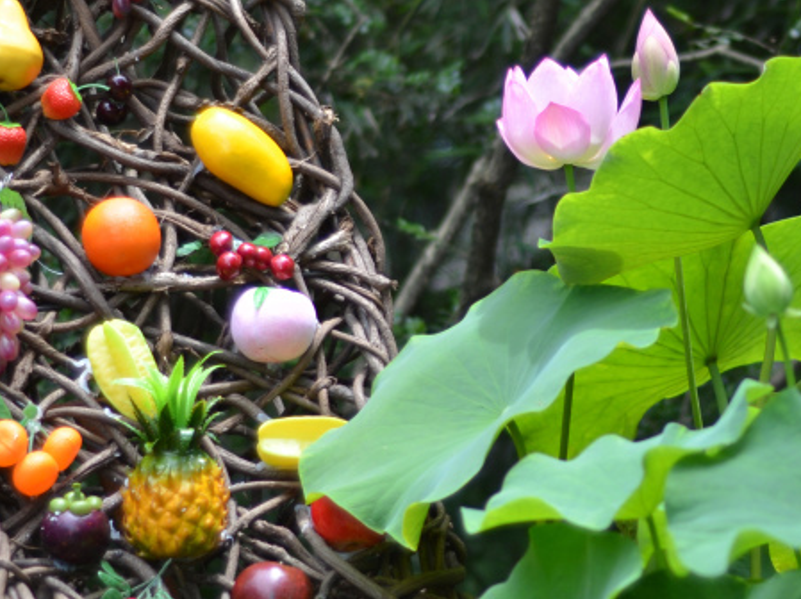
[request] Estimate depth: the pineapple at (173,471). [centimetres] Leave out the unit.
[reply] 196
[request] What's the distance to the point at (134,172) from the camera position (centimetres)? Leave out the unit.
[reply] 212
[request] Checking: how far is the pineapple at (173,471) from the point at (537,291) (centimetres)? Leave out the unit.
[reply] 43
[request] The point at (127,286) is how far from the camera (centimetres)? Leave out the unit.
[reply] 206
